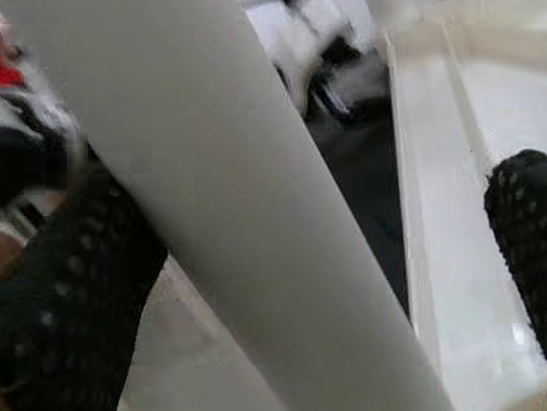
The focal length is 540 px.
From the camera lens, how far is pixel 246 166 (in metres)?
0.07

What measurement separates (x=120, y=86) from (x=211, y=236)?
0.03 metres

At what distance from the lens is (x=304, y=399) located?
3.78 inches

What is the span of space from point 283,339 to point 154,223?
2.8cm

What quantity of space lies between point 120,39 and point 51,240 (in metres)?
0.03

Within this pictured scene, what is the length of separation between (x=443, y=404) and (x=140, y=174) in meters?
0.07

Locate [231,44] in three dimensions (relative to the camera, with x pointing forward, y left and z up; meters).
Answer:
(0.073, 0.006, 0.022)

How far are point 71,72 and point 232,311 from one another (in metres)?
0.04

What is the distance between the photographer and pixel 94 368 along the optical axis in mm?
67

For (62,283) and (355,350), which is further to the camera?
(355,350)

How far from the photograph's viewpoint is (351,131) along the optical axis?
46.3cm

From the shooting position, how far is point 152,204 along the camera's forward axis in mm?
78

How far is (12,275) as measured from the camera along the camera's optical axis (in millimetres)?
66

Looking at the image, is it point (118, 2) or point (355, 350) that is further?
point (355, 350)

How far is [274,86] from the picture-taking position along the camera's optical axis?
80mm

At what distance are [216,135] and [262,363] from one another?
0.140ft

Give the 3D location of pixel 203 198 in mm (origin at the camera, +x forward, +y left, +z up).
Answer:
(75, 10, 1)

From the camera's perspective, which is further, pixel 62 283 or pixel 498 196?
pixel 498 196

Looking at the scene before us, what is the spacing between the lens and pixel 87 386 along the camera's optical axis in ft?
0.21

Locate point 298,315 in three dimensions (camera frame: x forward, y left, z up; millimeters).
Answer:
(86, -4, -17)

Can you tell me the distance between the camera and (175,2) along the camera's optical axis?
0.07 metres
